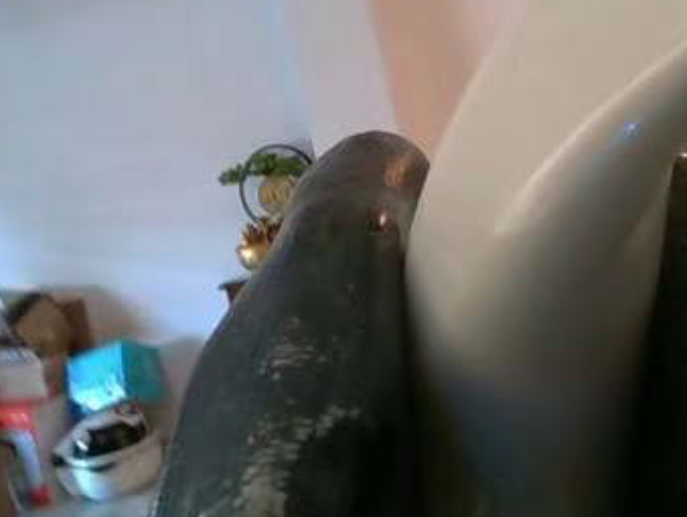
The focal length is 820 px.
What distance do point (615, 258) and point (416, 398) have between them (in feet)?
0.06

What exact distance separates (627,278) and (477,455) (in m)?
0.02

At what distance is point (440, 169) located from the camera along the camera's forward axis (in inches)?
2.55

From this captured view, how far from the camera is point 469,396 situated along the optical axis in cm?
6.2

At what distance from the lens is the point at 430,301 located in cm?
6.3

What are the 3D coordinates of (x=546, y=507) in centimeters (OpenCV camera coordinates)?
(1.6, 1.9, 6.5)

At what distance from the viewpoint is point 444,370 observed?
0.06 metres

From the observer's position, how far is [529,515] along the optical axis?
66 mm

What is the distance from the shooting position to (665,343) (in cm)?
6.1

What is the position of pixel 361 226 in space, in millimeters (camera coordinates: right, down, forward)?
(2, -3, 69)

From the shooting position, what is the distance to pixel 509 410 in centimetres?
6.2

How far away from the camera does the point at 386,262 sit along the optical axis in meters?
0.07

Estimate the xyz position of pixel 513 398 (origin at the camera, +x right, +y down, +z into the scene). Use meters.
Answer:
(0.013, 0.010, 0.061)

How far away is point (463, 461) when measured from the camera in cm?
6.5
